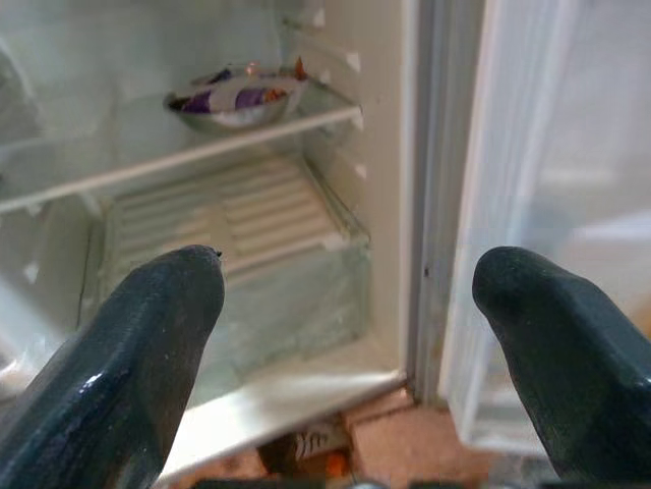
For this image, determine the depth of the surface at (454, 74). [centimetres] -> It's roughly 32 centimetres from the lens.
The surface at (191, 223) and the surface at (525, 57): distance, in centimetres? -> Straight line: 48 centimetres.
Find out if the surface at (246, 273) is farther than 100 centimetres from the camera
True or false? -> False
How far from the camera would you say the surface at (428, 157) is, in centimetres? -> Around 38 centimetres.
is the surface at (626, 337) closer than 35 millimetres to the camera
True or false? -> False
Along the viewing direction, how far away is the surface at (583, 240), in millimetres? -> Depth: 322 millimetres.
